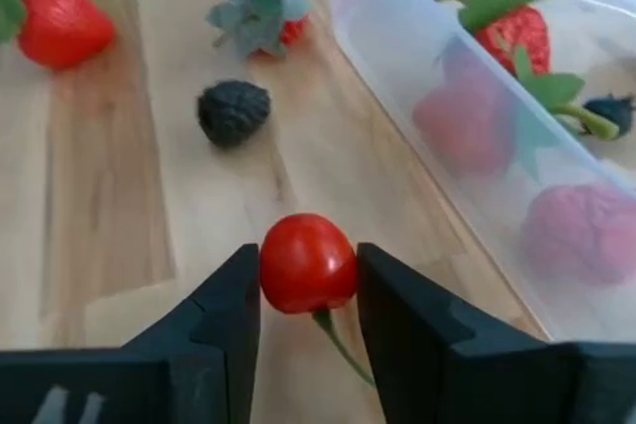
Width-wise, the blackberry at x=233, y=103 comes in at 2.4 cm.
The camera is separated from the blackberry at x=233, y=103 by 14.6 cm.
